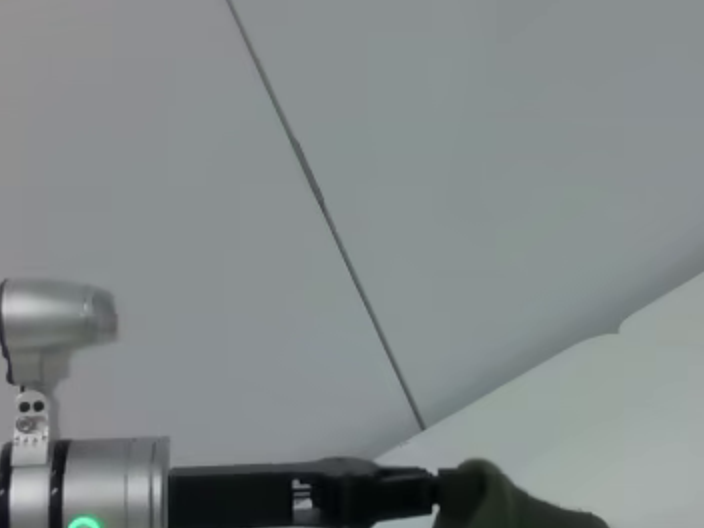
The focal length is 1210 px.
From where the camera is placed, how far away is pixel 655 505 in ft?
2.036

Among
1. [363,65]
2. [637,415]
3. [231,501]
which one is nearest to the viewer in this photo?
[231,501]

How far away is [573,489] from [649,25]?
0.415 metres

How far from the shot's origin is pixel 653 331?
0.862 metres

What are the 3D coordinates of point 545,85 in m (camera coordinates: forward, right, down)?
(0.909, 0.145, -0.134)

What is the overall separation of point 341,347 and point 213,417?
0.343 feet

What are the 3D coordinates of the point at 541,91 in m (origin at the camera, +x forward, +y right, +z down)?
(0.909, 0.142, -0.130)

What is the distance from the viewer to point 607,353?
0.860 m

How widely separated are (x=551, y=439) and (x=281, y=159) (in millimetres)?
268

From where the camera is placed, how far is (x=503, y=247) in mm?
912

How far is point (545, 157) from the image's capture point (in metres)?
0.915

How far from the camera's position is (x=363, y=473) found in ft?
1.906

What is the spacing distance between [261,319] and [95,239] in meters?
0.128

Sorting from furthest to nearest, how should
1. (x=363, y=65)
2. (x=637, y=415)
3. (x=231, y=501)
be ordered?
(x=363, y=65)
(x=637, y=415)
(x=231, y=501)

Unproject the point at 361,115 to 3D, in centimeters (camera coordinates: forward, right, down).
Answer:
(86.3, 0.6, -10.6)

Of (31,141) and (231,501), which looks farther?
(31,141)

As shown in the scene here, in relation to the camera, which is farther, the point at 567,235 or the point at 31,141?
the point at 567,235

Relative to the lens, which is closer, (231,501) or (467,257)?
(231,501)

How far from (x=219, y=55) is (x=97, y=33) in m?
0.081

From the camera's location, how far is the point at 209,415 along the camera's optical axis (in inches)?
33.39

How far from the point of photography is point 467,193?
2.944ft

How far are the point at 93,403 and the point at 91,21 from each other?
252 mm

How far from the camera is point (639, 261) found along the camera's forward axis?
95.3 centimetres
